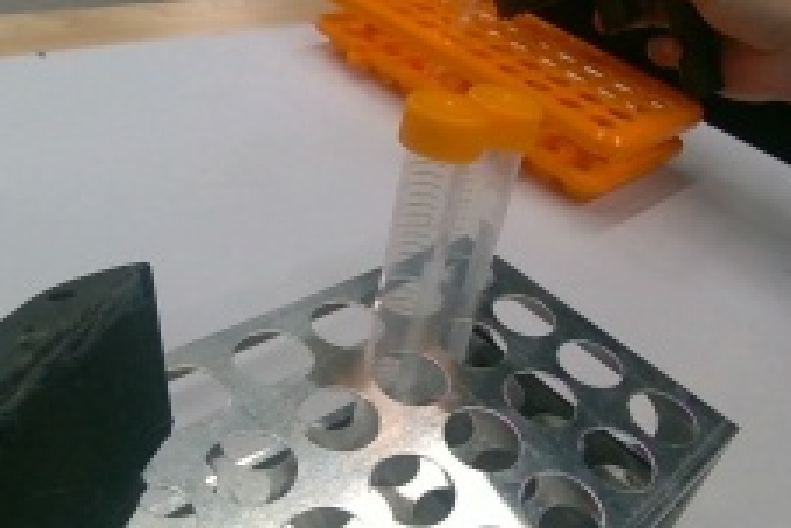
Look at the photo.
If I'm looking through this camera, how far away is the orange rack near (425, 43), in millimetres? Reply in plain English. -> From the lens, the orange rack near (425, 43) is about 457 mm away.
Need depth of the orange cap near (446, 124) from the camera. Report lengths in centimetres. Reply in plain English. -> The camera sees the orange cap near (446, 124) at a depth of 17.6 cm.
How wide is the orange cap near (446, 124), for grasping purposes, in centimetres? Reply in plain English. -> Width-wise, the orange cap near (446, 124) comes in at 2.0 cm.
